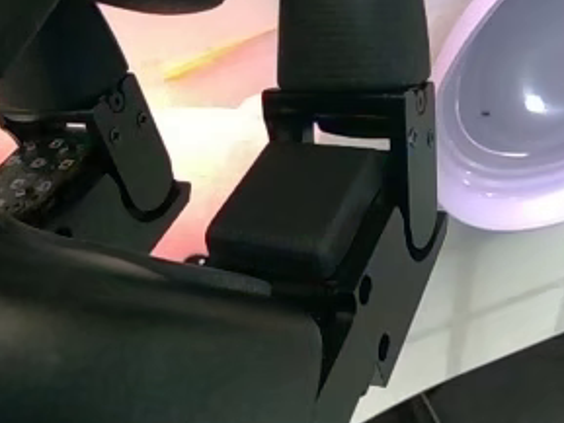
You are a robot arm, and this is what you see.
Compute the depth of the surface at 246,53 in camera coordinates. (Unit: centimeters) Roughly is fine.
Roughly 28 centimeters from the viewpoint.

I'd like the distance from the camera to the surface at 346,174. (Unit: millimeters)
Roughly 123 millimeters from the viewpoint.

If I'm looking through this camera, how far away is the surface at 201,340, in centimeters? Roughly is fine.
8 centimeters or so.

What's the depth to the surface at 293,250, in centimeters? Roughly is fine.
Close to 11 centimeters.

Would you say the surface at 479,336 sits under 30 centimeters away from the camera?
nope

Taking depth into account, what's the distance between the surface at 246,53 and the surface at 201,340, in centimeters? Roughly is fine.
I get 21 centimeters.

